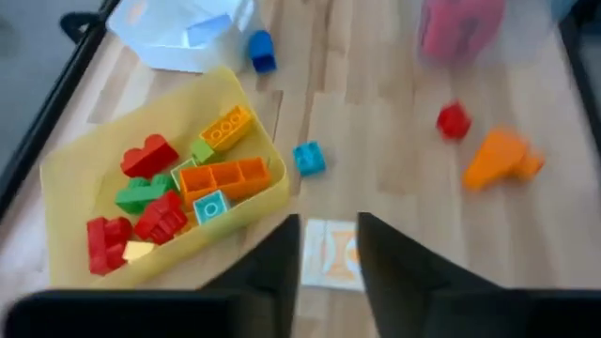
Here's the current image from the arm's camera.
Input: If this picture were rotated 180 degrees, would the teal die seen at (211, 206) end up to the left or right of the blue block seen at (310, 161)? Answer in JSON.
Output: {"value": "right"}
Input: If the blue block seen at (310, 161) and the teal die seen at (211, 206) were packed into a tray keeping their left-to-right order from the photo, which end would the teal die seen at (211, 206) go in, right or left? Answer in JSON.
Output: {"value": "left"}
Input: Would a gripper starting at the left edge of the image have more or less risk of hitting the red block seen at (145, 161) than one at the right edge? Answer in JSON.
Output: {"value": "more"}
